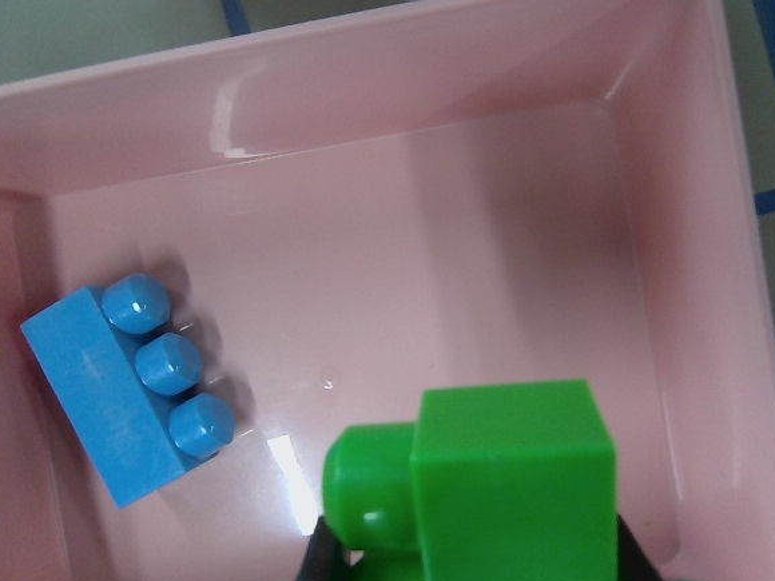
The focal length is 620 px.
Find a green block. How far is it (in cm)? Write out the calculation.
Location: (479, 508)
Edges: (325, 510), (615, 510)
Span in pixels = 615 - 325 = 290 px
Actual span ~ 6.2 cm
Depth = focal length * actual span / span in pixels = 620 * 6.2 / 290 = 13.3 cm
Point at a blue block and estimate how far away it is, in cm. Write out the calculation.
Location: (143, 437)
Edges: (80, 289), (181, 474)
Span in pixels = sqrt((181 - 80)**2 + (474 - 289)**2) = 211 px
Actual span ~ 8.9 cm
Depth = focal length * actual span / span in pixels = 620 * 8.9 / 211 = 26.2 cm
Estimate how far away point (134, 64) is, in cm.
20.0
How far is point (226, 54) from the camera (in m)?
0.203
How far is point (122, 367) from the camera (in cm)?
26.5
